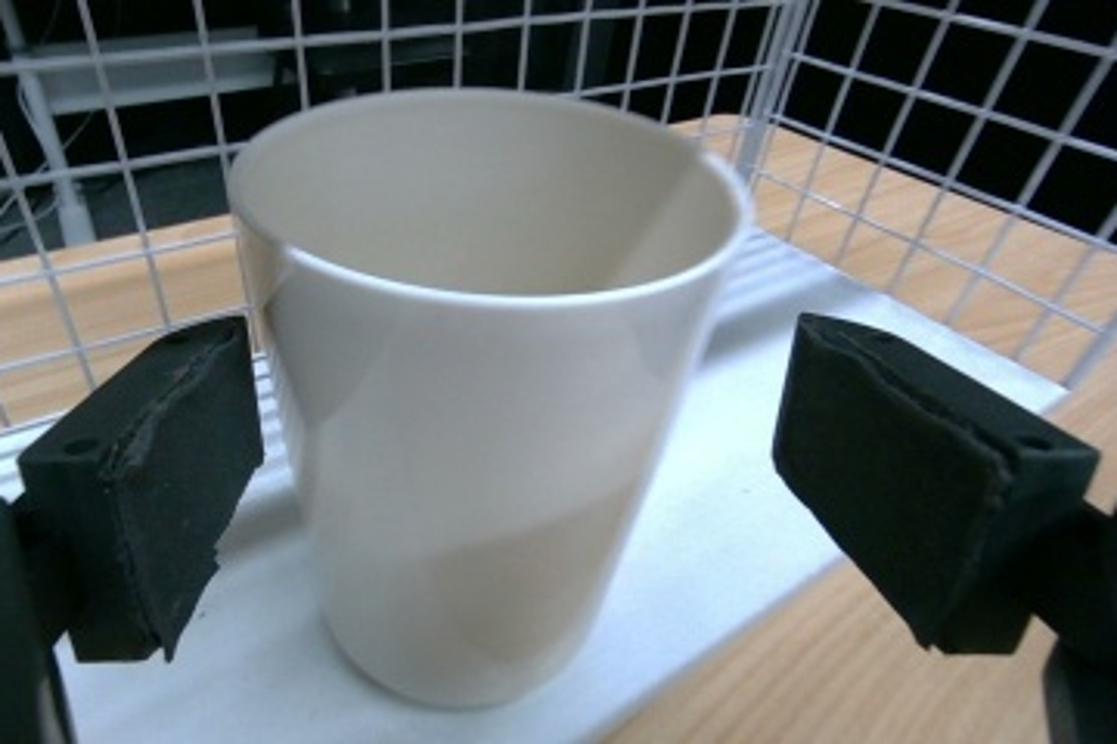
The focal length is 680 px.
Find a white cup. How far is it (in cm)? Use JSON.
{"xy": [491, 234], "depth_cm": 13.9}
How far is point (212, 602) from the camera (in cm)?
15.4
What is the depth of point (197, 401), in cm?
8.3
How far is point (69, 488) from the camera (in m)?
0.07
